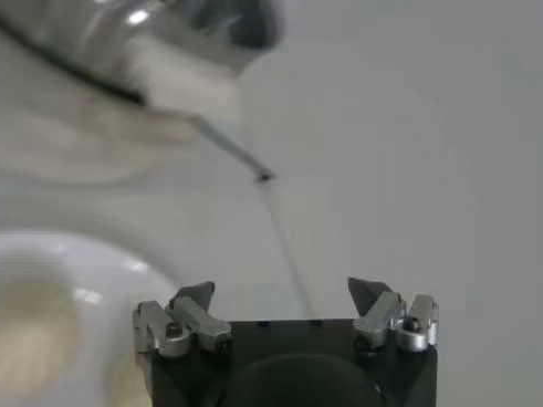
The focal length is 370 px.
Tell me how far into the scene the plate at x=11, y=325 sits, measured from the camera. Answer in centimeters. Leave out the unit.
27.2
Is the spot at x=335, y=215 nearer than 30 centimeters to the camera or not?
nope
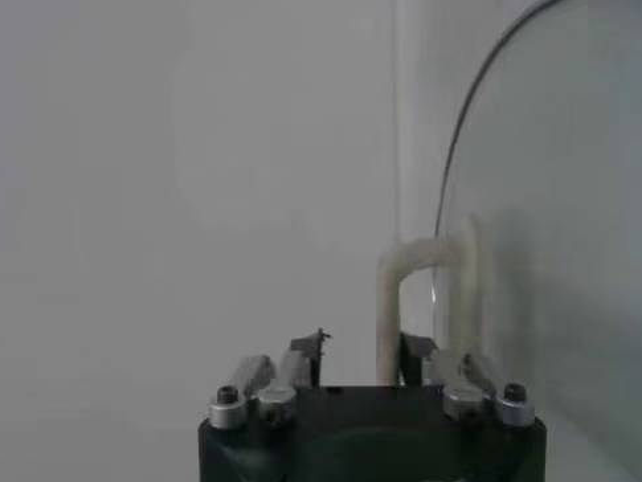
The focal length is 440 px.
Tell me how far into the scene the spot at x=137, y=101 sits, measured from the camera. Answer in centimeters. Leave out the unit.
46.3
Is the spot at x=133, y=142 nearer than 20 centimeters to the camera or not?
nope
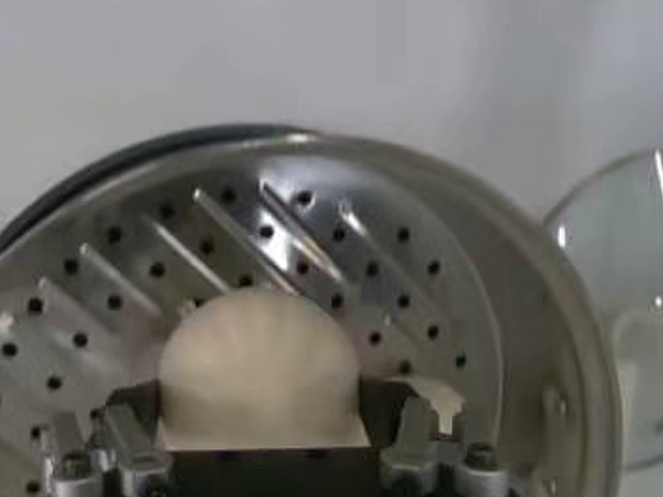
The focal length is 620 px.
Tell me how far into the scene the holed tray at x=112, y=307 sits, measured from the camera. Answer in centimeters. Leave out the unit.
26.5
Is the spot at x=477, y=351 nearer than 21 centimeters to the camera or not?
nope
